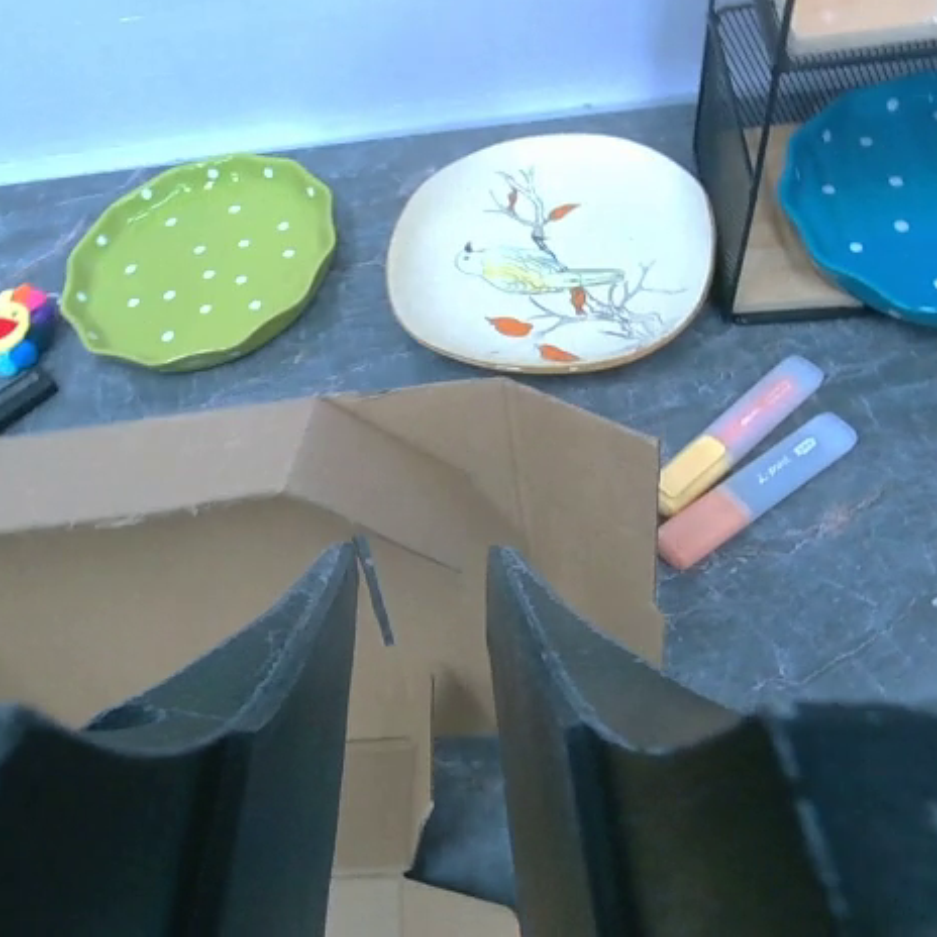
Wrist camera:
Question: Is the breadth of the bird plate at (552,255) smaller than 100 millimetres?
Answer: no

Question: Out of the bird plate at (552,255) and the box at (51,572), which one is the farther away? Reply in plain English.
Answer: I'd go with the bird plate.

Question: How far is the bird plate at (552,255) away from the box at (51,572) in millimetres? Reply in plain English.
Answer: It comes to 334 millimetres.

